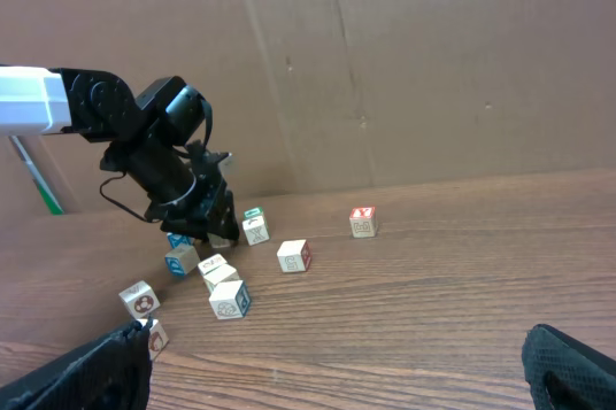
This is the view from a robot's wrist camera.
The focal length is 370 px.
The estimated depth of the hammer-print cube at pixel x=363, y=222 from the camera is 20 inches.
The distance separating the small pale cube at pixel x=230, y=300 and the hammer-print cube at pixel x=363, y=222 is roughly 8 inches.
